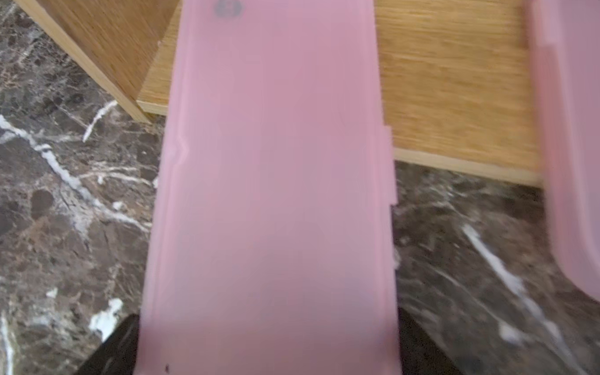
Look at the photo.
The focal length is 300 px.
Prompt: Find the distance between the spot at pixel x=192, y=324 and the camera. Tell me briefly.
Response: Somewhere near 7.7 cm.

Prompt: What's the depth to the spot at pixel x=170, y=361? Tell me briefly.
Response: Somewhere near 7.5 cm.

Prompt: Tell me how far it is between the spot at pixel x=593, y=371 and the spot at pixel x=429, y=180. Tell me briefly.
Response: Around 8.7 cm.

